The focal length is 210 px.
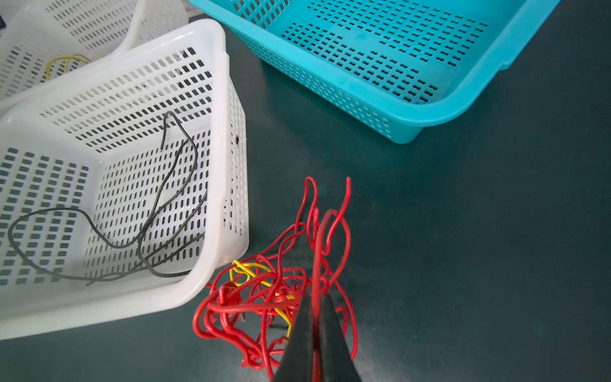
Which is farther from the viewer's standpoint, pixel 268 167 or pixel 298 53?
pixel 268 167

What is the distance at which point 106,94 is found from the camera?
28.1 cm

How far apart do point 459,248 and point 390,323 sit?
3.54 inches

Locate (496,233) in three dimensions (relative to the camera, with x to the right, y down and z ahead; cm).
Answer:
(16.7, 4.0, 19.5)

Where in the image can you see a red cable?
[315,258]

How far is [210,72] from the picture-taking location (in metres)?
0.28

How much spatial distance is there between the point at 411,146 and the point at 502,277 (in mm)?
138

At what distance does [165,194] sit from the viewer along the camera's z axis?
310 millimetres

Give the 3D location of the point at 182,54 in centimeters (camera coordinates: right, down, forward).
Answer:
(-15.8, -14.9, 25.9)

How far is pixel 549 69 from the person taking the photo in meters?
0.23

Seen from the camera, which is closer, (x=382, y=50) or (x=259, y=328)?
(x=259, y=328)

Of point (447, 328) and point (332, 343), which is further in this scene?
point (447, 328)

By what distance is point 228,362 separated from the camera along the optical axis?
21.9 cm

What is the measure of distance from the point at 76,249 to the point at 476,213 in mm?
509

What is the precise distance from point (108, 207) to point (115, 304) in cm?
24.9

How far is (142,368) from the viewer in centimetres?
24.2

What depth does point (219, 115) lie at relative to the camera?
0.18 meters

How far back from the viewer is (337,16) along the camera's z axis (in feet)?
1.11
